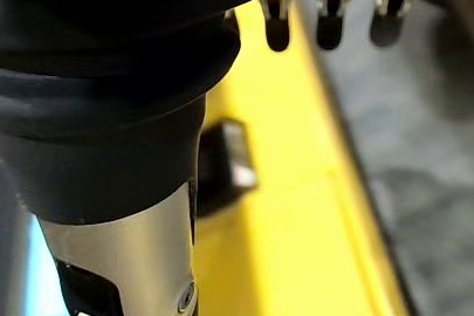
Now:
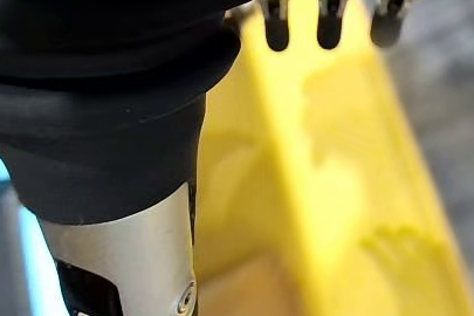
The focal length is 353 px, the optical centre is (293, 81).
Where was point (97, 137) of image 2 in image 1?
on the gripper
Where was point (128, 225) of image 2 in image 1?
on the gripper
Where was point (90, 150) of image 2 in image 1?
on the gripper
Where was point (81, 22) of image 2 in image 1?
on the gripper
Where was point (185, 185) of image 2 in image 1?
on the gripper
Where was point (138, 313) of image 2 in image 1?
on the gripper
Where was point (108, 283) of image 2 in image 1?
on the gripper
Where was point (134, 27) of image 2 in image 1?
on the gripper
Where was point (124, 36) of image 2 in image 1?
on the gripper
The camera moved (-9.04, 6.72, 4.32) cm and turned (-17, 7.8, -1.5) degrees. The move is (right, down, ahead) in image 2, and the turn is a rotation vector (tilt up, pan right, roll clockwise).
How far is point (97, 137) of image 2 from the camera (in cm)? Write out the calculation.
Match in image 1: it moves with the camera, so can't triangulate
Depth by eye: about 6.5 cm
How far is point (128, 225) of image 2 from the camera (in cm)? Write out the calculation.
Match in image 1: it moves with the camera, so can't triangulate
Depth by eye: about 7.9 cm
